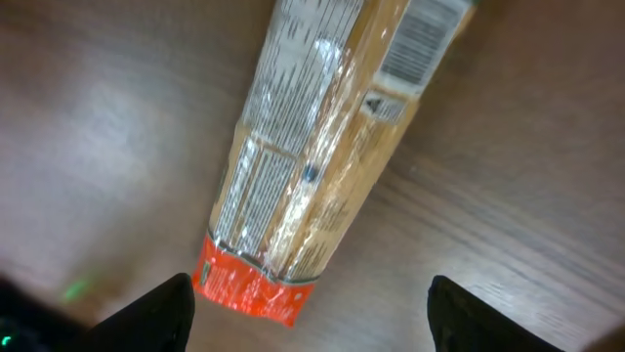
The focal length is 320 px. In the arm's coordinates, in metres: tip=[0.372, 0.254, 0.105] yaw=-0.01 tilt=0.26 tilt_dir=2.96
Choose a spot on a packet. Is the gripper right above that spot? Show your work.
Packet: pixel (312, 166)
Spot straight below the gripper: (352, 180)
Gap right in the picture ≈ -0.021 m
Gap up in the picture ≈ 0.007 m
Picture right, in the arm's axes = (cos(yaw), sin(yaw)) = (cos(-0.01), sin(-0.01)) = (1.000, -0.010)
Picture up, in the arm's axes = (-sin(yaw), cos(yaw)) = (0.010, 1.000)
Move = gap right · picture right + gap up · picture up = -0.021 · (1.000, -0.010) + 0.007 · (0.010, 1.000) = (-0.021, 0.007) m
Target = tip + move = (0.372, 0.254) + (-0.021, 0.007) = (0.351, 0.261) m
Length of the move = √((-0.021)² + 0.007²) = 0.022 m
Lined up (within 0.02 m)? 0.022 ≥ 0.02, so no
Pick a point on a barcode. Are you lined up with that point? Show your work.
Barcode: pixel (422, 40)
Spot straight below the gripper: (352, 180)
Gap right in the picture ≈ 0.027 m
Gap up in the picture ≈ 0.070 m
Picture right, in the arm's axes = (cos(yaw), sin(yaw)) = (cos(-0.01), sin(-0.01)) = (1.000, -0.010)
Picture up, in the arm's axes = (-sin(yaw), cos(yaw)) = (0.010, 1.000)
Move = gap right · picture right + gap up · picture up = 0.027 · (1.000, -0.010) + 0.070 · (0.010, 1.000) = (0.028, 0.070) m
Target = tip + move = (0.372, 0.254) + (0.028, 0.070) = (0.400, 0.324) m
Length of the move = √(0.028² + 0.070²) = 0.075 m
Lined up (within 0.02 m)? 0.075 ≥ 0.02, so no
